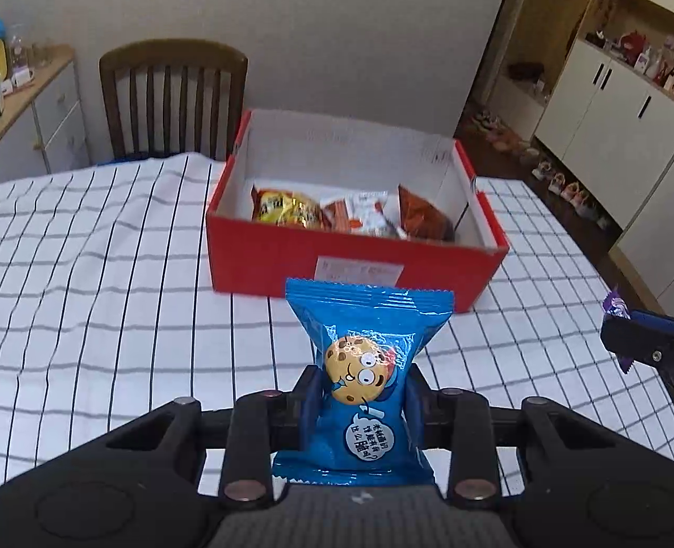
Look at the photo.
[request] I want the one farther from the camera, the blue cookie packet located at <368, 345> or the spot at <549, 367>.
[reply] The spot at <549, 367>.
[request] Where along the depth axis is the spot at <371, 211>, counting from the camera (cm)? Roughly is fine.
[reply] 42 centimetres.
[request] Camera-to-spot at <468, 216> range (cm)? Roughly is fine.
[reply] 44 centimetres.
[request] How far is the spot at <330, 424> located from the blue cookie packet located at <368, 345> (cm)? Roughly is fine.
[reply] 3 centimetres.
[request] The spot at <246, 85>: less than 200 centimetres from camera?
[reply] Yes.
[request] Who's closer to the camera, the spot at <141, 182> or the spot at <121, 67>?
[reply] The spot at <141, 182>.
